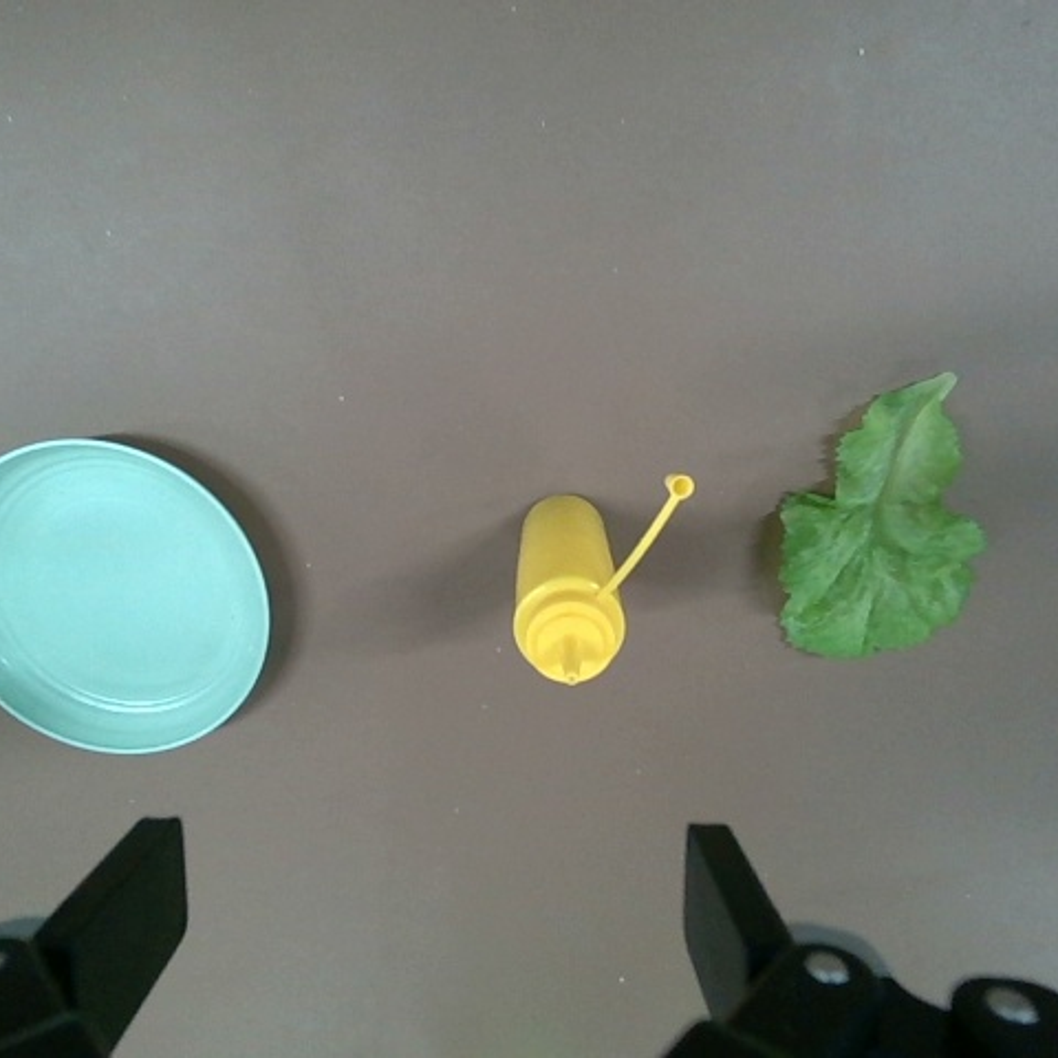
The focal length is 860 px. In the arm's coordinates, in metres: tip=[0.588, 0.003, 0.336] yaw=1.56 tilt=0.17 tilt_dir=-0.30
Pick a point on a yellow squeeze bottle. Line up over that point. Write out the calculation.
Yellow squeeze bottle: pixel (569, 618)
Going straight down, the gripper lands at: (502, 473)
Offset right in the image ≈ 0.032 m
Offset up in the image ≈ -0.030 m
Image right, in the arm's axes = (cos(yaw), sin(yaw)) = (cos(1.56), sin(1.56)) = (0.011, 1.000)
Image up, in the arm's axes = (-sin(yaw), cos(yaw)) = (-1.000, 0.011)
Move = offset right × image right + offset up × image up = 0.032 × (0.011, 1.000) + (-0.030) × (-1.000, 0.011) = (0.030, 0.032) m
Target = tip + move = (0.588, 0.003) + (0.030, 0.032) = (0.618, 0.035) m
Length of the move = √(0.030² + 0.032²) = 0.044 m
Already lined up (within 0.02 m)? 0.044 ≥ 0.02, so no
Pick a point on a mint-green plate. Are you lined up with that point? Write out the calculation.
Mint-green plate: pixel (100, 585)
Going straight down, the gripper lands at: (502, 473)
Offset right in the image ≈ -0.244 m
Offset up in the image ≈ -0.067 m
Image right, in the arm's axes = (cos(yaw), sin(yaw)) = (cos(1.56), sin(1.56)) = (0.011, 1.000)
Image up, in the arm's axes = (-sin(yaw), cos(yaw)) = (-1.000, 0.011)
Move = offset right × image right + offset up × image up = -0.244 × (0.011, 1.000) + (-0.067) × (-1.000, 0.011) = (0.064, -0.245) m
Target = tip + move = (0.588, 0.003) + (0.064, -0.245) = (0.652, -0.242) m
Length of the move = √(0.064² + (-0.245)²) = 0.253 m
Lined up (within 0.02 m)? 0.253 ≥ 0.02, so no
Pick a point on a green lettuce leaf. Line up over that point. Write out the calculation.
Green lettuce leaf: pixel (873, 574)
Going straight down, the gripper lands at: (502, 473)
Offset right in the image ≈ 0.212 m
Offset up in the image ≈ -0.058 m
Image right, in the arm's axes = (cos(yaw), sin(yaw)) = (cos(1.56), sin(1.56)) = (0.011, 1.000)
Image up, in the arm's axes = (-sin(yaw), cos(yaw)) = (-1.000, 0.011)
Move = offset right × image right + offset up × image up = 0.212 × (0.011, 1.000) + (-0.058) × (-1.000, 0.011) = (0.060, 0.211) m
Target = tip + move = (0.588, 0.003) + (0.060, 0.211) = (0.648, 0.214) m
Length of the move = √(0.060² + 0.211²) = 0.219 m
Already lined up (within 0.02 m)? 0.219 ≥ 0.02, so no
